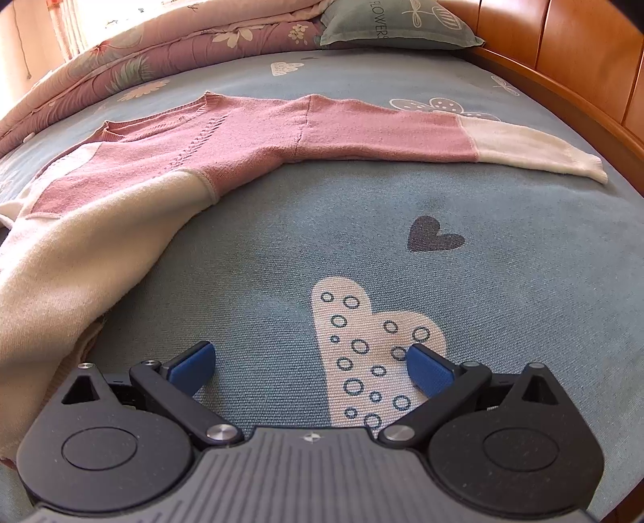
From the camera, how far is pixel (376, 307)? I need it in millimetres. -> Approx. 161 mm
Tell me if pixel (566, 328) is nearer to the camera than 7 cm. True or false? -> False
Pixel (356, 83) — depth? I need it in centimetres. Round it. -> Approx. 41 cm
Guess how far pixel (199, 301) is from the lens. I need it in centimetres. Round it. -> Approx. 17 cm
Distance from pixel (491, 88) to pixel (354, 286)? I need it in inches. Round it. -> Approx. 23 in
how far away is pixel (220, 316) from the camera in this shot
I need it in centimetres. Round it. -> Approx. 16 cm
